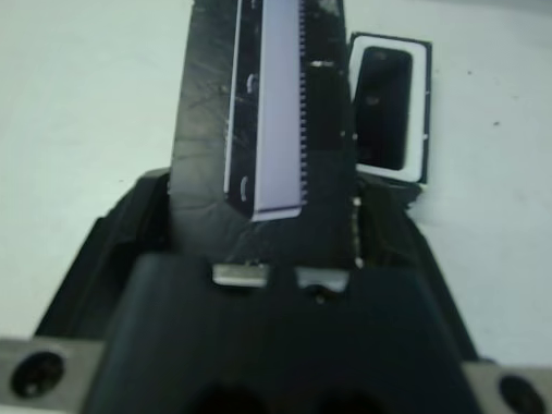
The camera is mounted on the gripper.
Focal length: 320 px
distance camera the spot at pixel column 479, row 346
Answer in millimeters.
143 mm
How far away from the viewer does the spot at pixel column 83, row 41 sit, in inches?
9.5 in
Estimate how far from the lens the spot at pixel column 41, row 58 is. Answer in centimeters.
23.1 cm
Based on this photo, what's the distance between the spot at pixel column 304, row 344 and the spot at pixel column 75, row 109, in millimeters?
228 mm
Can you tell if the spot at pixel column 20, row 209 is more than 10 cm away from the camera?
yes
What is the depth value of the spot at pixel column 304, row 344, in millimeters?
47 mm
